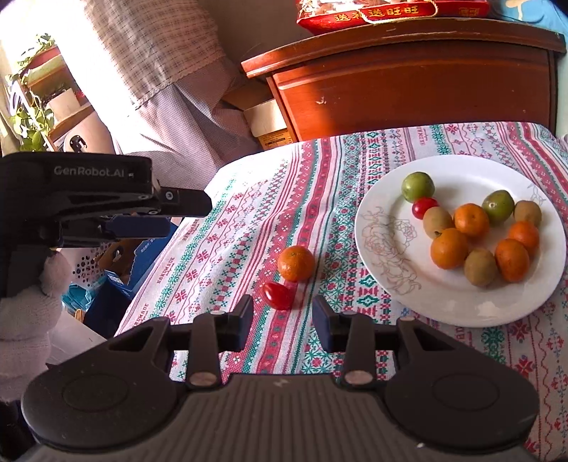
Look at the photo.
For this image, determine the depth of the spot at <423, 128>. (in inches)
Looks like 12.0 in.
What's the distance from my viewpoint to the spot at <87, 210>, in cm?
Its depth is about 10.7 cm.
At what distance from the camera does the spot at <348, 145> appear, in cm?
That's 35.0 cm.
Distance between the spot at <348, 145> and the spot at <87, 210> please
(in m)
I'd say 0.332 m.
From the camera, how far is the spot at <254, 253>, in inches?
The camera is 11.0 in from the spot at <254, 253>.
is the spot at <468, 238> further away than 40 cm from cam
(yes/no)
No.
